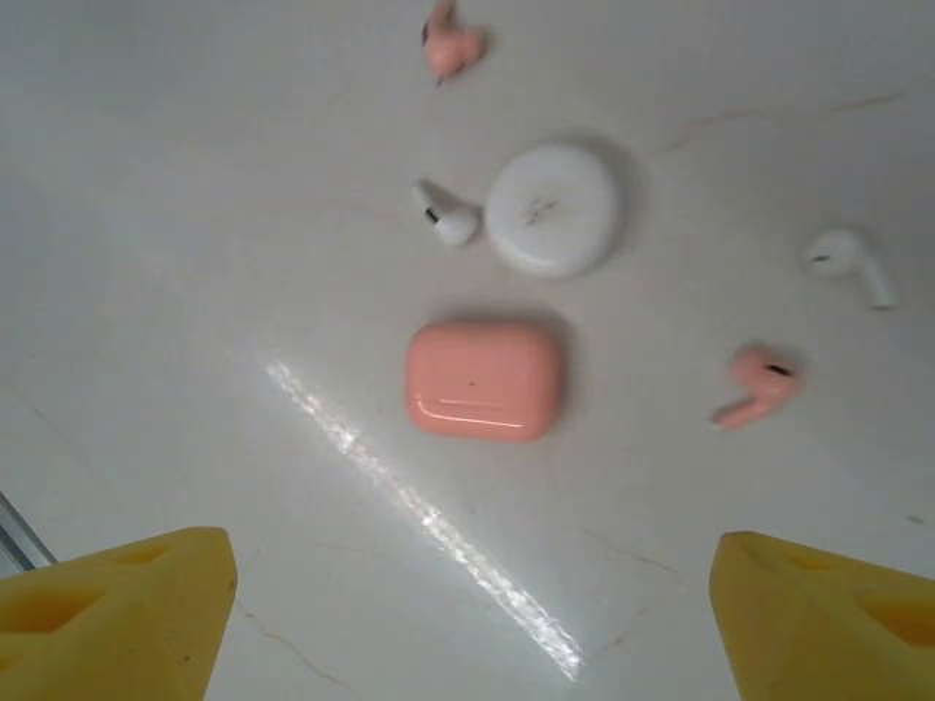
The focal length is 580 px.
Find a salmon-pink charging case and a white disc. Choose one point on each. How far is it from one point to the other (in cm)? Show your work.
Salmon-pink charging case: pixel (482, 380), depth: about 21.2 cm
White disc: pixel (552, 215), depth: about 20.0 cm
Difference across the image: about 6.3 cm
Depth difference = 21.2 - 20.0 = 1.2 cm
Total distance = sqrt(difference across the image^2 + depth difference^2) = sqrt(6.3^2 + 1.2^2) = 6.4 cm
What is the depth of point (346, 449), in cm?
25.1
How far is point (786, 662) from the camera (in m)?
0.07
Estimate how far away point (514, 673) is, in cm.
23.4
